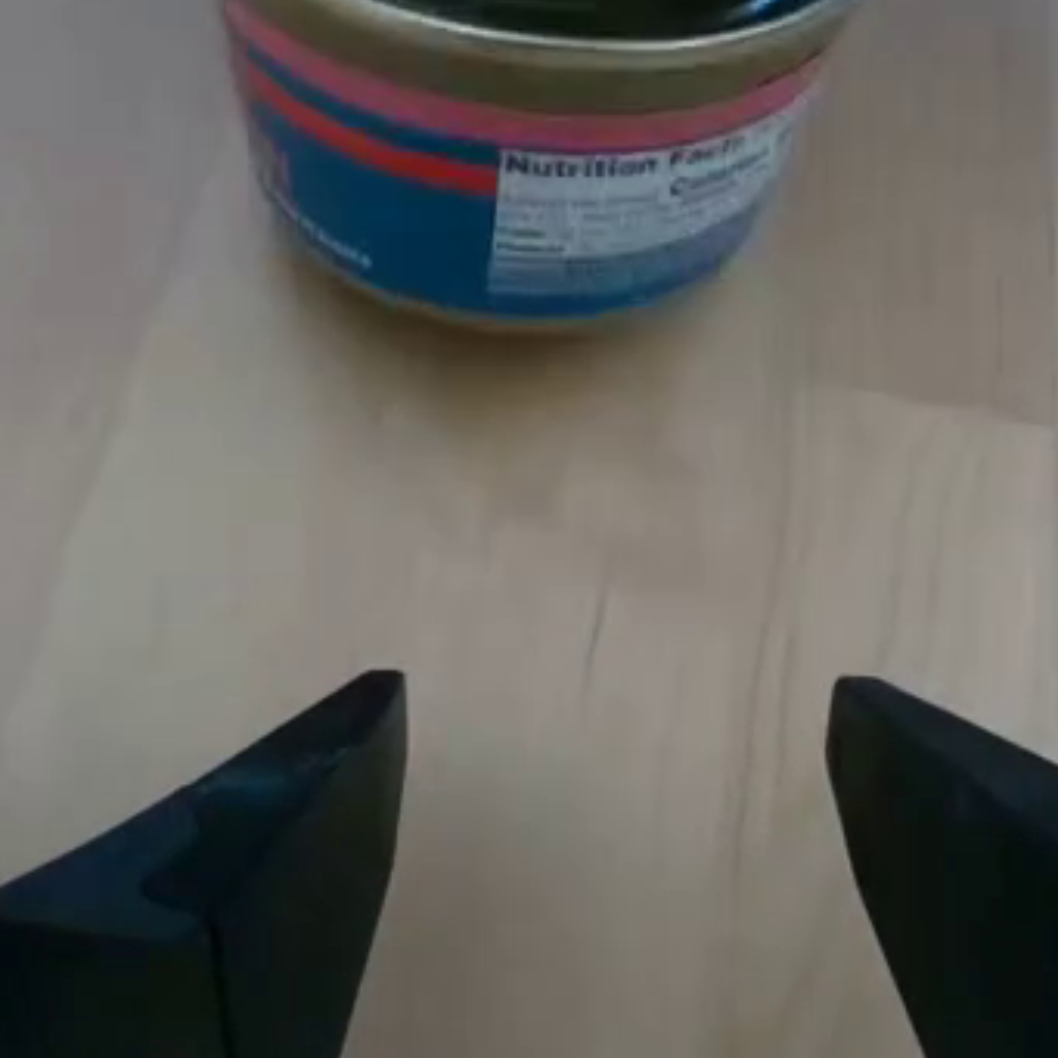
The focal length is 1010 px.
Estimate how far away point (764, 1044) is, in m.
0.123
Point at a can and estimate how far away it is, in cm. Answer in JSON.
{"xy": [519, 131], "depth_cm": 11.2}
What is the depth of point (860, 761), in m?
0.093
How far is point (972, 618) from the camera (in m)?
0.144
